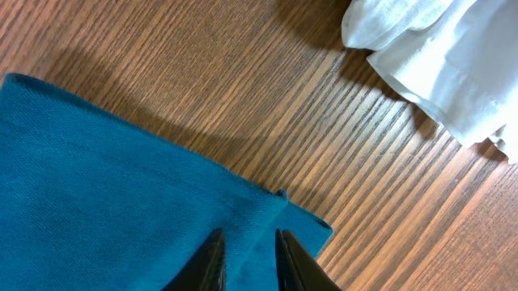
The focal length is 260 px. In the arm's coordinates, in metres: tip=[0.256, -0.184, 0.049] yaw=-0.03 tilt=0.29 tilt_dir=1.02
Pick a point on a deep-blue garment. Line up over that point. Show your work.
Deep-blue garment: at (116, 200)
Where the gripper would land: (243, 192)
Gap right in the picture ≈ -0.067 m
Gap up in the picture ≈ -0.002 m
Picture right, in the arm's axes = (cos(yaw), sin(yaw)) = (cos(-0.03), sin(-0.03)) = (1.000, -0.030)
Picture up, in the arm's axes = (-sin(yaw), cos(yaw)) = (0.030, 1.000)
Move = gap right · picture right + gap up · picture up = -0.067 · (1.000, -0.030) + (-0.002) · (0.030, 1.000) = (-0.067, 0.000) m
Target = tip + move = (0.256, -0.184) + (-0.067, 0.000) = (0.189, -0.184) m
Length of the move = √((-0.067)² + 0.000²) = 0.067 m
Lined up before the move (within 0.02 m)? 0.067 ≥ 0.02, so no
